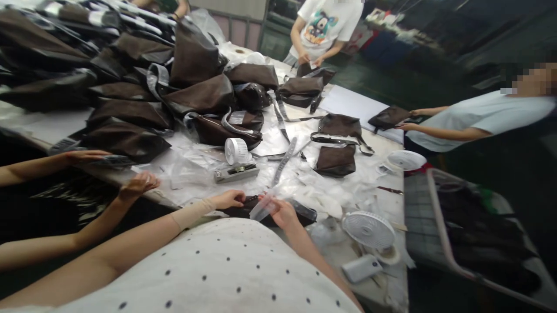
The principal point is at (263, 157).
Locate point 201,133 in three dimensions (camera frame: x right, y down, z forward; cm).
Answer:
(-31.8, -16.2, 71.7)

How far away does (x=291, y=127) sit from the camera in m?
0.96

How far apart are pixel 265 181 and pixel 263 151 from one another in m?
0.24

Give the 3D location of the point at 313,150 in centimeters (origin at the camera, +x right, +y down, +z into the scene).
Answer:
(32.0, -5.1, 89.0)

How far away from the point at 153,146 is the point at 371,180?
3.746 ft

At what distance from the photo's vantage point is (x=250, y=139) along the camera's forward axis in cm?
67.7

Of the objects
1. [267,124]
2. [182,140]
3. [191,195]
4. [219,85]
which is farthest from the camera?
[267,124]

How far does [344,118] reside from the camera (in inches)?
40.39

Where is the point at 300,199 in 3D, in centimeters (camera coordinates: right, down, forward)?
(17.6, 27.1, 67.1)

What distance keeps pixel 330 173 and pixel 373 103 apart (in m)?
1.22

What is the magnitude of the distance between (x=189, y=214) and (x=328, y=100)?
147.4 centimetres

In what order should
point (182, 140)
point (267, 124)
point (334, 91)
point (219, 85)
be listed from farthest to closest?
point (334, 91) > point (267, 124) > point (182, 140) > point (219, 85)

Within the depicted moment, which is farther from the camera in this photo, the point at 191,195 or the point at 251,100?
the point at 251,100

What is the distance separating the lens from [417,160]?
2.535 feet

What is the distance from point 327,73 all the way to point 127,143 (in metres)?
1.59

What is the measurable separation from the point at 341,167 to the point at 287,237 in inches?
21.94

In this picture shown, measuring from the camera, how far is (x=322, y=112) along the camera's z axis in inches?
44.19

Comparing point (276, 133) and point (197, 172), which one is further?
point (276, 133)

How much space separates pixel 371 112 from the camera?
1254 mm

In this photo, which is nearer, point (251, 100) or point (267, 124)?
point (251, 100)

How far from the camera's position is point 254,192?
70.1 cm

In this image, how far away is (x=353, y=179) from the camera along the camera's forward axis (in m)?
0.78

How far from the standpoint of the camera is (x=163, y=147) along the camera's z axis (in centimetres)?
67.1
